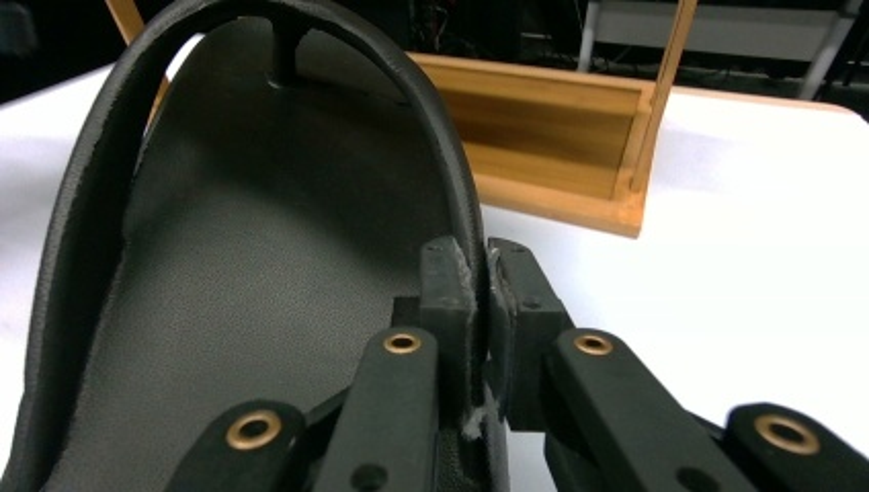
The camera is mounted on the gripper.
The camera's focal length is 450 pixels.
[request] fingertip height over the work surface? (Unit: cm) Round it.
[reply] 10
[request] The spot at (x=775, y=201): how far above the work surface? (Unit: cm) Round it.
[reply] 0
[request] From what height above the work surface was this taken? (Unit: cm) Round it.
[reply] 18
